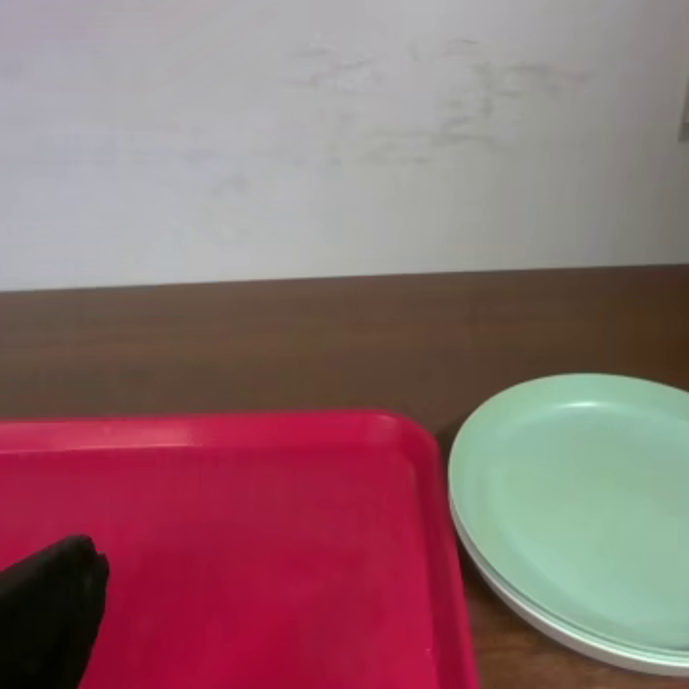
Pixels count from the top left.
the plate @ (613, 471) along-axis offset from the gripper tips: 8.7 inches
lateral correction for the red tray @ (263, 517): Left
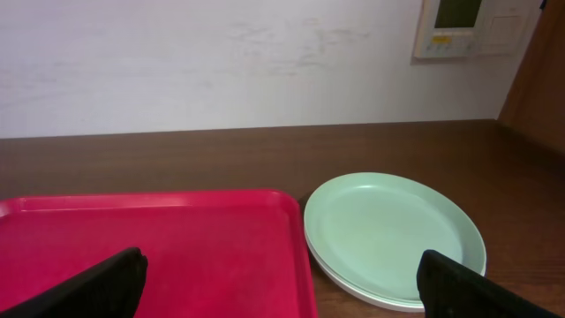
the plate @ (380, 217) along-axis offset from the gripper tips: 8.7 inches
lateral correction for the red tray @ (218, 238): Left
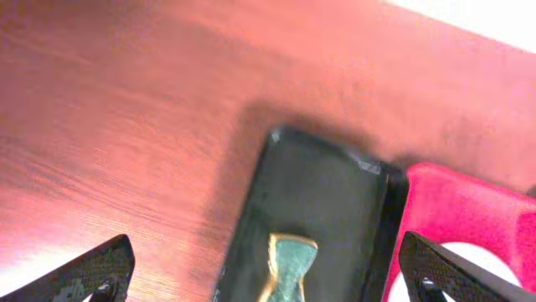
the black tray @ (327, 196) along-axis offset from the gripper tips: 8.9 inches
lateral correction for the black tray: Right
